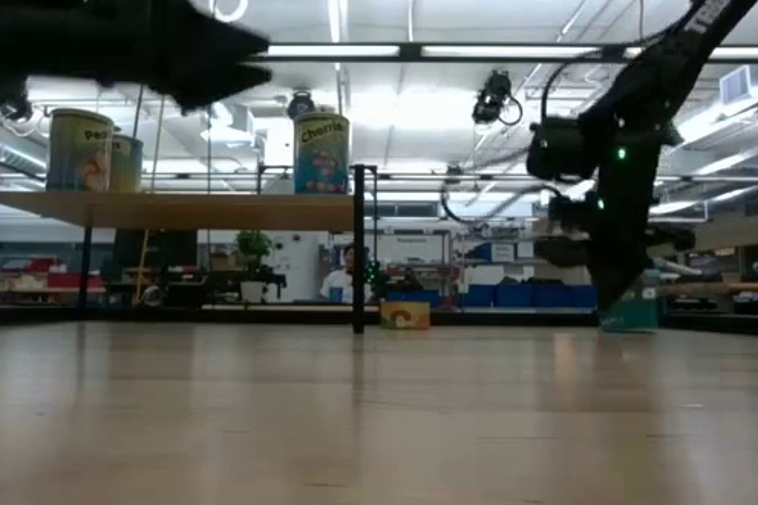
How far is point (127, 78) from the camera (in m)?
0.41
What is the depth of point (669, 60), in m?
0.49
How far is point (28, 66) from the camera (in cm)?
39.6
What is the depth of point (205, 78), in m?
0.47
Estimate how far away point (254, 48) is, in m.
0.39
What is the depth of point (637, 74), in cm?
50.1
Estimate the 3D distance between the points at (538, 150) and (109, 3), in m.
0.45
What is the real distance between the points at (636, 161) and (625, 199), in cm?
4.0
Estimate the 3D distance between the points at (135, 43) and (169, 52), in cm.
2.6
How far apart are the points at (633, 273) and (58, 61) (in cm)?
59.9
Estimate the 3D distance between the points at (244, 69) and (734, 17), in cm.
47.6
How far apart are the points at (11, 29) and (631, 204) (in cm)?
58.4
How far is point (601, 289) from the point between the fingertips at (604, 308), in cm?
3.3
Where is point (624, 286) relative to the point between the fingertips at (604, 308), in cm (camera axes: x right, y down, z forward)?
0.8, -2.8, -2.9
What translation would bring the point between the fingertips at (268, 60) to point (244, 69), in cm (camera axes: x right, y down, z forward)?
-2.8, -0.4, 3.3
